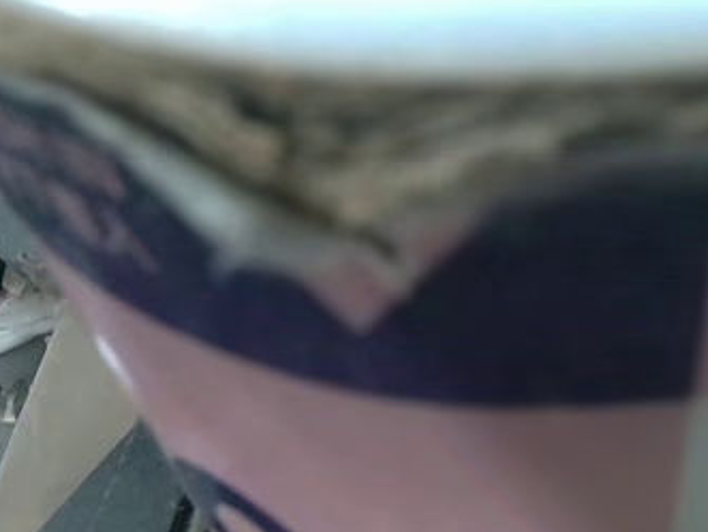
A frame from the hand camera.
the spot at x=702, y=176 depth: 3.5 centimeters.
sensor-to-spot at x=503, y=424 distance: 4.0 centimeters.
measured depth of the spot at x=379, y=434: 4.2 centimeters.
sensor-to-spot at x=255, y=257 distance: 4.0 centimeters.
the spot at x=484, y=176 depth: 3.7 centimeters.
